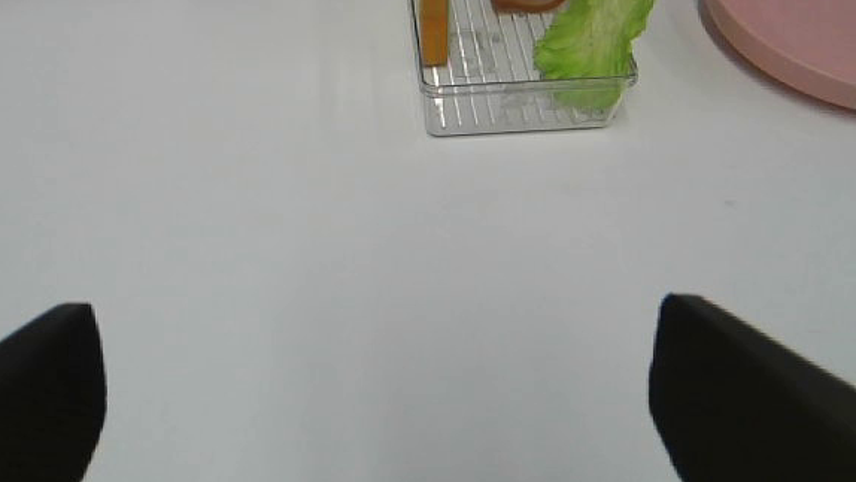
Sideways adjustment for the tray at pixel (489, 88)? In inches, please. Round it. Format: JSON Count right as positive.
Answer: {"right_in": 3}
To grab the lettuce, do I steer left or right? Format: JSON
Answer: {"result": "right"}
Forward distance along the gripper's axis, fingertips to the lettuce? In inches, please. Round it. Format: JSON
Answer: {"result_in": 16}
